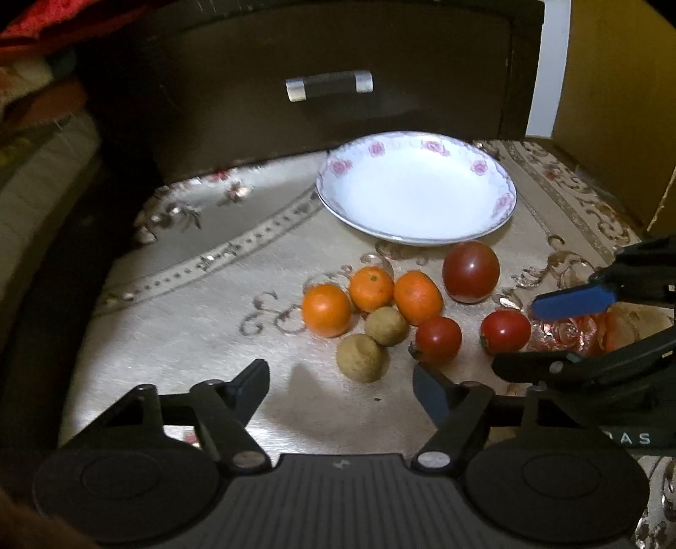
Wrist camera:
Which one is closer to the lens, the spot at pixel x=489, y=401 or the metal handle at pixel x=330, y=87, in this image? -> The spot at pixel x=489, y=401 is closer.
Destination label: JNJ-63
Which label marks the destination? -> JNJ-63
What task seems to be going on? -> The gripper seems to be picking up small fruits and vegetables, perhaps to put them on the plate.
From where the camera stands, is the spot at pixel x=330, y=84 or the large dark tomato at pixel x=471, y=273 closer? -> Looks like the large dark tomato at pixel x=471, y=273.
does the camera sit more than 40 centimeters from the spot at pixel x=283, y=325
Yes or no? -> No.
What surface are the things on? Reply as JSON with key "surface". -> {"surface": "a light patterned tablecloth"}
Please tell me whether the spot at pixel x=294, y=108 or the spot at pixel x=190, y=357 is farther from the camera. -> The spot at pixel x=294, y=108 is the more distant one.
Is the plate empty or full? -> The plate is empty.
